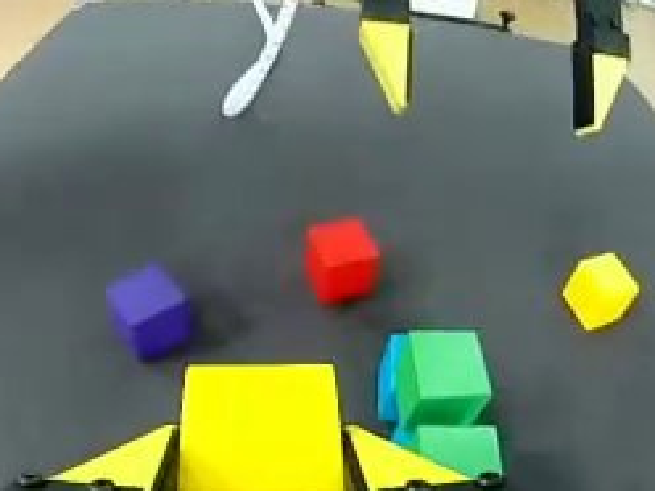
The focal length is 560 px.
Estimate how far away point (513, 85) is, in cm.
51.0
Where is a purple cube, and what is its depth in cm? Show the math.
Position in the image: (149, 304)
Edges: (133, 273), (171, 348)
Apparent span = sqrt((171 - 133)^2 + (348 - 273)^2) = 84 px
True span ≈ 4.1 cm
Depth = focal length * true span / apparent span = 560 * 4.1 / 84 = 27.3 cm
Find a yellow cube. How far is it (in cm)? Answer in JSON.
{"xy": [600, 289], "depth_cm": 27.8}
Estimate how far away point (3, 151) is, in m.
0.387
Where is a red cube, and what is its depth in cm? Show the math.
Position in the image: (344, 262)
Edges: (335, 221), (350, 299)
Apparent span = sqrt((350 - 335)^2 + (299 - 221)^2) = 79 px
True span ≈ 4.3 cm
Depth = focal length * true span / apparent span = 560 * 4.3 / 79 = 30.5 cm
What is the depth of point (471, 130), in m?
0.438
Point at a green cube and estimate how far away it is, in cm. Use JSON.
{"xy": [442, 384], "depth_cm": 19.6}
